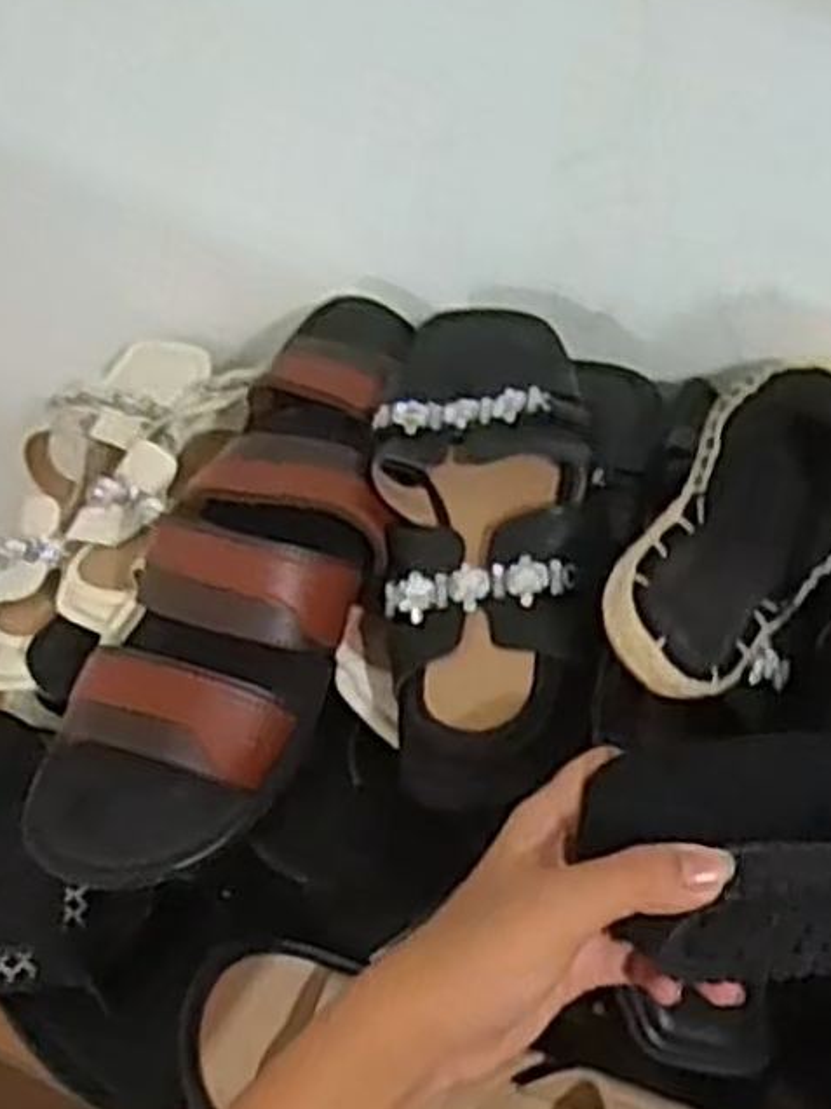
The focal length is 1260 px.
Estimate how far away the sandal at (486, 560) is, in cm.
58.8
